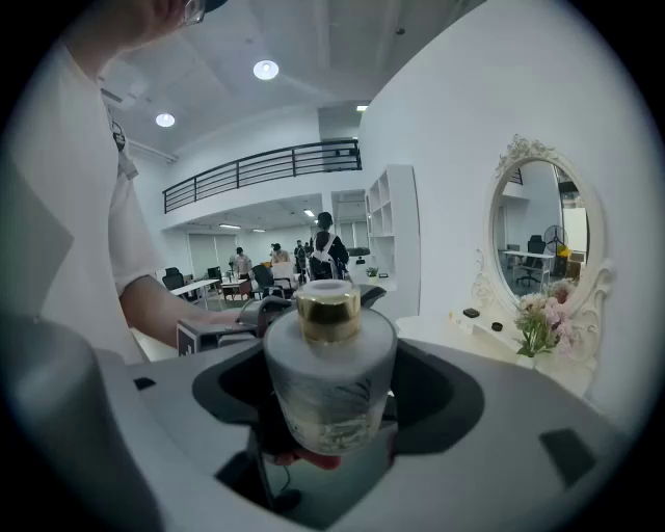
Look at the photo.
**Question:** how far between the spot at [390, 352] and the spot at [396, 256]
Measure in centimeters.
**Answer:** 137.0 cm

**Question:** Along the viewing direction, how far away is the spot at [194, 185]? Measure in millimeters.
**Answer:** 3293 mm

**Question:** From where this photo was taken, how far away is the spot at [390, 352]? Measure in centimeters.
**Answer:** 6.3 cm

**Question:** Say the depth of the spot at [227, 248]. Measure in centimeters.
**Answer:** 552.4 cm

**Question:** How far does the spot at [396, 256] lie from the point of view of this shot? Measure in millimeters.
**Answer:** 1319 mm

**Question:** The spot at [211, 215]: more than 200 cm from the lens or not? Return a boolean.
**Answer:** true

